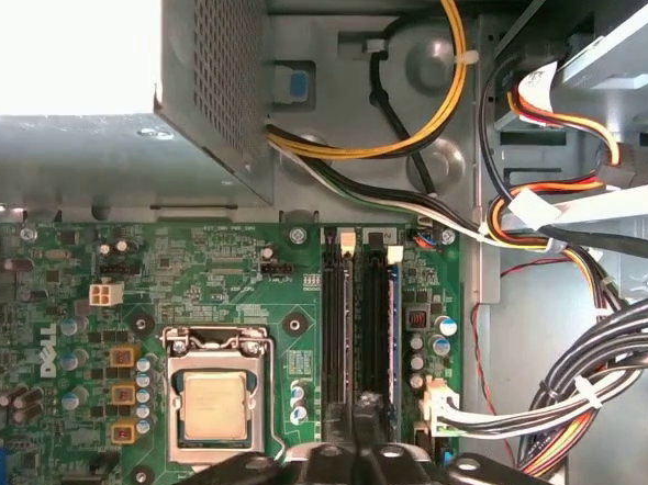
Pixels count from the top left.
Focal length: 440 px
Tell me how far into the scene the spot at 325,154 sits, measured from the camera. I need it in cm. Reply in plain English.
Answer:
It's about 19.1 centimetres away.
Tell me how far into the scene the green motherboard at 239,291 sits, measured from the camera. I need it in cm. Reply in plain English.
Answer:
It's about 21.1 centimetres away.
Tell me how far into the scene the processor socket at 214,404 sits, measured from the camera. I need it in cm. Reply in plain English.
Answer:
It's about 20.4 centimetres away.
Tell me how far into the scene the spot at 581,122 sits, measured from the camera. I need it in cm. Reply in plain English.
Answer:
It's about 14.2 centimetres away.
